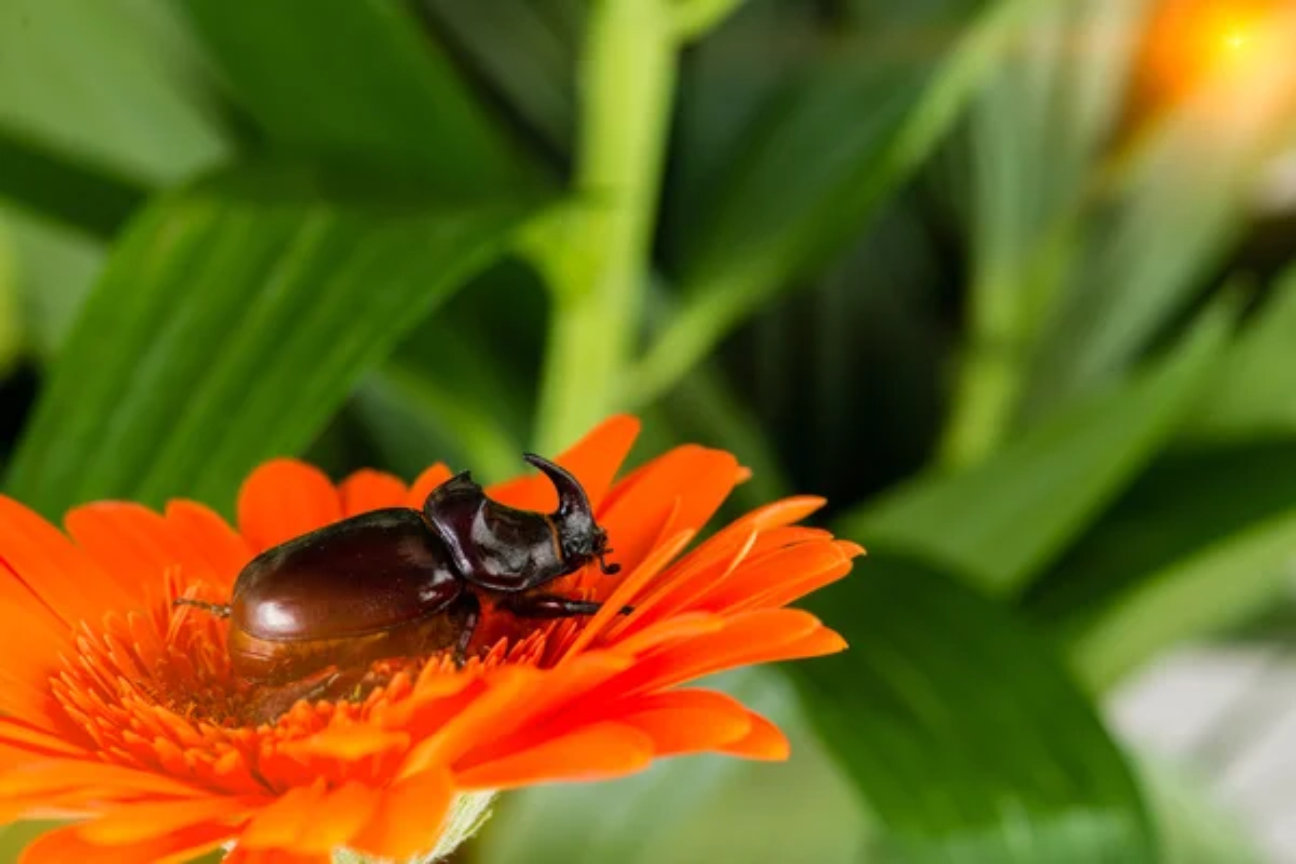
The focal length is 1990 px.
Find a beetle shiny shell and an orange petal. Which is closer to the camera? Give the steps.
Beetle shiny shell: at (402, 584), depth: about 17.8 cm
Orange petal: at (733, 649), depth: about 15.7 cm
Comparison: 15.7 < 17.8
Answer: orange petal
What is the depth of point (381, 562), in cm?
17.6
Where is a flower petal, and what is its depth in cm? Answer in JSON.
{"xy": [564, 759], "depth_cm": 14.7}
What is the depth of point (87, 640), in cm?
18.2
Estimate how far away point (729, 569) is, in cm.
15.9
